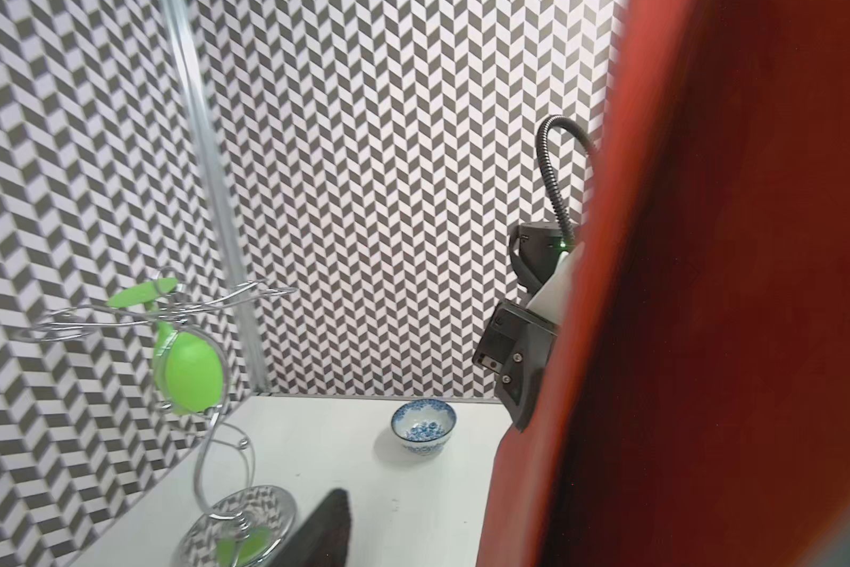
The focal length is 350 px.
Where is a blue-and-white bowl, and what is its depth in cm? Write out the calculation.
Pixel: (422, 423)
Edges: (411, 452), (431, 399)
Size in pixels = √((431 - 411)² + (452 - 399)²) = 57 px
Actual size ≈ 10.7 cm
Depth = focal length · actual size / size in pixels = 350 · 10.7 / 57 = 65.7 cm
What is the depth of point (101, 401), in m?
0.543
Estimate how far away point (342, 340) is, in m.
0.860
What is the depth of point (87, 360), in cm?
52.4
